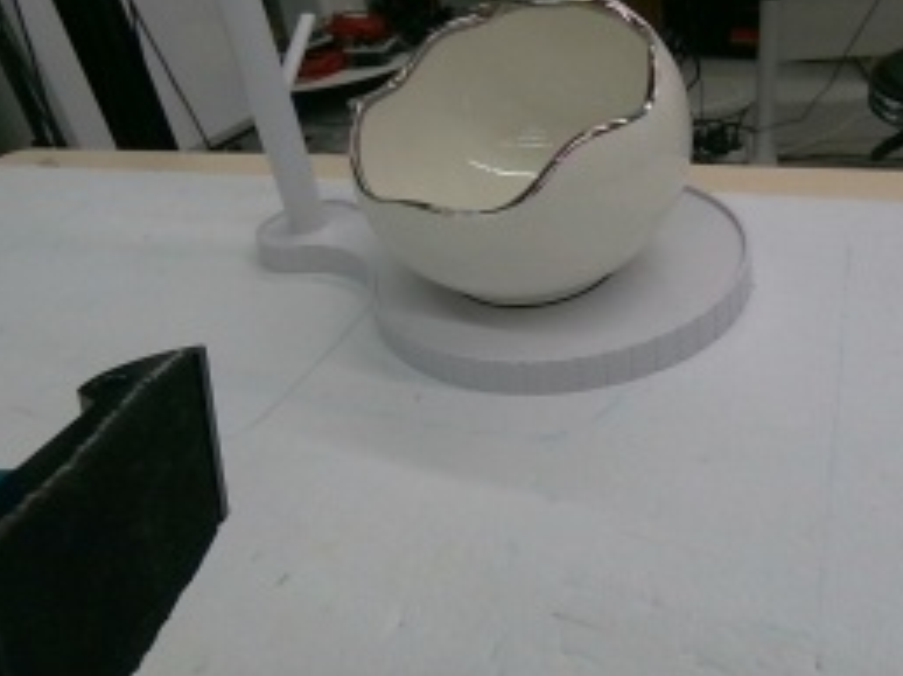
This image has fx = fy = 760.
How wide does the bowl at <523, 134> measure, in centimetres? It measures about 12.5 centimetres.
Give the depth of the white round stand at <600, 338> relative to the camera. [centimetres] Close to 28.8 centimetres.
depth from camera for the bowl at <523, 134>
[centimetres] Depth: 34.7 centimetres.
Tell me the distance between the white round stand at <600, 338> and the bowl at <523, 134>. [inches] ~4.4 inches
